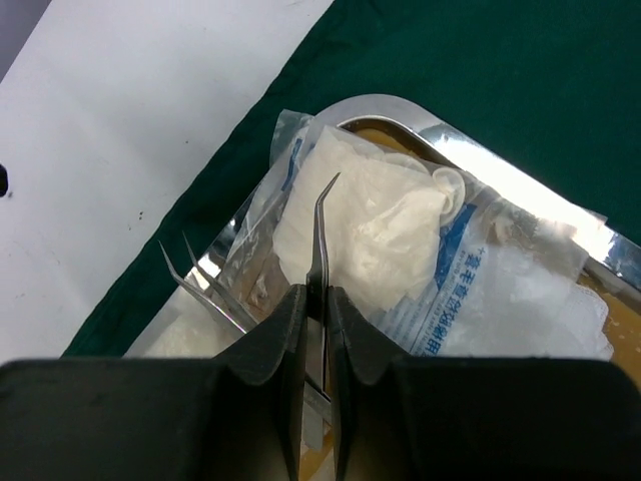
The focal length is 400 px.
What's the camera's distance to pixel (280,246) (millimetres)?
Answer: Roughly 177 millimetres from the viewpoint.
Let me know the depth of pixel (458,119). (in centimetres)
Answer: I'd say 17.0 centimetres.
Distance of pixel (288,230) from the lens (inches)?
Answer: 6.9 inches, roughly.
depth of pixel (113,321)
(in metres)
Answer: The camera is 0.223 metres from pixel (113,321).
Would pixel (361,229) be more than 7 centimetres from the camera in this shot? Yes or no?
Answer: Yes.
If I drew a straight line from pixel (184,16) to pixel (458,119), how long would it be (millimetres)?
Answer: Estimated: 182 millimetres.
